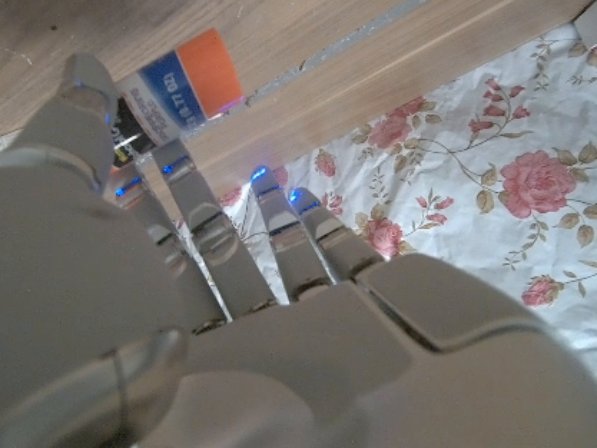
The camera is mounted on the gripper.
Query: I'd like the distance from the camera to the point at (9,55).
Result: 15.5 centimeters
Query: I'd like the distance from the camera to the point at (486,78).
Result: 52.0 centimeters
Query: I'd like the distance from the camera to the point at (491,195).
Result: 47.9 centimeters
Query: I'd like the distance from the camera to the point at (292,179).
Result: 56.7 centimeters
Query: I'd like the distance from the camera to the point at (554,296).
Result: 45.5 centimeters
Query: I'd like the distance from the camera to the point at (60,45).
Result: 16.4 centimeters
